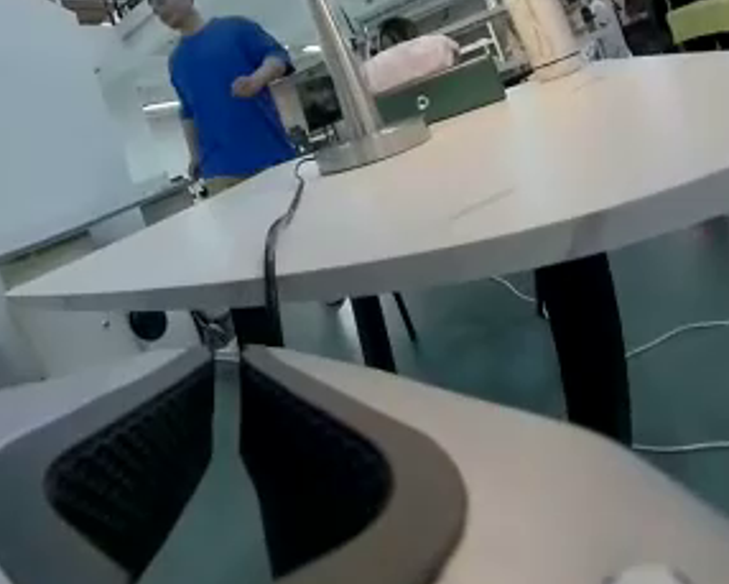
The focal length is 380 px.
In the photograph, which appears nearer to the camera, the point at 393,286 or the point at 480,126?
the point at 393,286

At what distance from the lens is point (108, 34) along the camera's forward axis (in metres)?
3.086

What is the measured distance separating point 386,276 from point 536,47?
59.3 cm

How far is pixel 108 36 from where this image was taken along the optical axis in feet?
10.161

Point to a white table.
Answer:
[643,154]

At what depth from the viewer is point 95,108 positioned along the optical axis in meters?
1.673

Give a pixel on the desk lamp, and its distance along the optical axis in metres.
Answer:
(340, 59), 0.426 metres

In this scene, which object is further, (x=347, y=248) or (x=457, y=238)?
(x=347, y=248)

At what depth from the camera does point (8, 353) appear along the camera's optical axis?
125.0cm

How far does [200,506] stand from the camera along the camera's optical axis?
95.1 centimetres

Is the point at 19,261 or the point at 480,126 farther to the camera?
the point at 19,261

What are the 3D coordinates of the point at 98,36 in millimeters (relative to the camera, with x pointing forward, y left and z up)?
(3051, 2997, 2872)

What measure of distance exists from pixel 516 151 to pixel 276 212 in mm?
196

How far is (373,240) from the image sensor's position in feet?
0.603

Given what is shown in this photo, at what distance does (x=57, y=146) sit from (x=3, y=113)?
13.35 inches

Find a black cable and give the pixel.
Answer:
[271, 263]

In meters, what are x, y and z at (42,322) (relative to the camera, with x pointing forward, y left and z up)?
(1.102, 1.106, -0.194)

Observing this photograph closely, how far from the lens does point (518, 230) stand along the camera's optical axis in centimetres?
14.2

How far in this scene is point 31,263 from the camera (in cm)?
101.1

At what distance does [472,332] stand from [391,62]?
1.022 m
